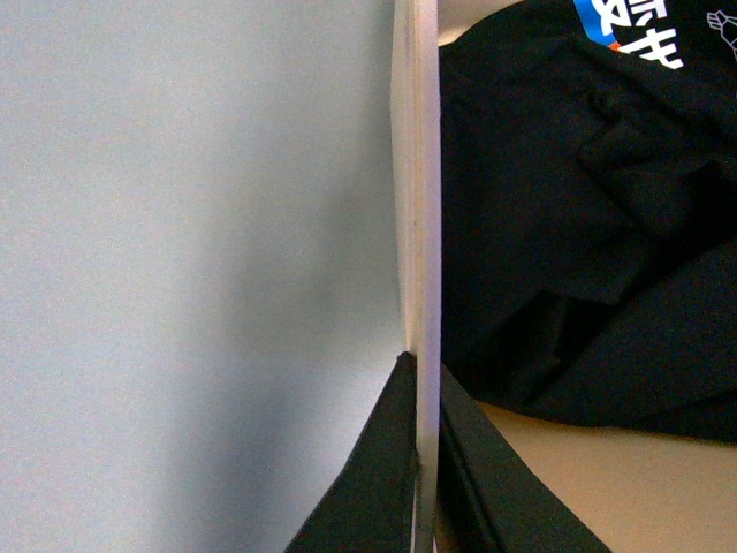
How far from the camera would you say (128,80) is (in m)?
0.300

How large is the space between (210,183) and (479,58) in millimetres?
182

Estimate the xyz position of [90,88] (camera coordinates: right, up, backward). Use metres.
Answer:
(-0.183, 0.129, -0.300)

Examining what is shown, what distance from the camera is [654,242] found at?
9.84 inches

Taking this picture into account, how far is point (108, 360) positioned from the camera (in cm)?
30.0

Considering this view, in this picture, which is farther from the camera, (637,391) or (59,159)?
(59,159)

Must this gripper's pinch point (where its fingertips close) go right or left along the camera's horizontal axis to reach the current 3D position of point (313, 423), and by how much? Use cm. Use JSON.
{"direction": "left", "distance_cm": 4.5}

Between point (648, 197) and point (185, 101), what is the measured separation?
285mm

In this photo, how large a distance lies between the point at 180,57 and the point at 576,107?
0.249 m

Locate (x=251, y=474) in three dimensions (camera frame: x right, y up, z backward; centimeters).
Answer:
(-7.6, -12.4, -29.7)

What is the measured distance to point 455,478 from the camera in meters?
0.070

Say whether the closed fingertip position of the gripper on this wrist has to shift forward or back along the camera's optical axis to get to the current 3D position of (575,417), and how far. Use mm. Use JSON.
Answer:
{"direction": "forward", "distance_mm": 134}

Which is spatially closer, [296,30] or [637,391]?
[637,391]

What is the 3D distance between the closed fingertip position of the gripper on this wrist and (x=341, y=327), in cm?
19.8

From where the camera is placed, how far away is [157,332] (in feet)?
0.983

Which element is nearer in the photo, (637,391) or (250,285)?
(637,391)

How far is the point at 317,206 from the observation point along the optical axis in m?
0.298

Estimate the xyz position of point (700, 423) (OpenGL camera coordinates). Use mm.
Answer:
(171, -72, -234)

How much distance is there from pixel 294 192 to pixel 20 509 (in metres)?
0.276

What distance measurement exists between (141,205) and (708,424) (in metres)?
0.353

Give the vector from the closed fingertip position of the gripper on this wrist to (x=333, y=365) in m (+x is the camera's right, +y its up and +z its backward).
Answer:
(-0.033, -0.035, -0.196)

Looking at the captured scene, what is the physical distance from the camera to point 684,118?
25.3 cm

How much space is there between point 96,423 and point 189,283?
111 millimetres

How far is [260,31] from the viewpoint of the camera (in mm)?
297

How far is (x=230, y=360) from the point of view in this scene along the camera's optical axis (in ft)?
0.980
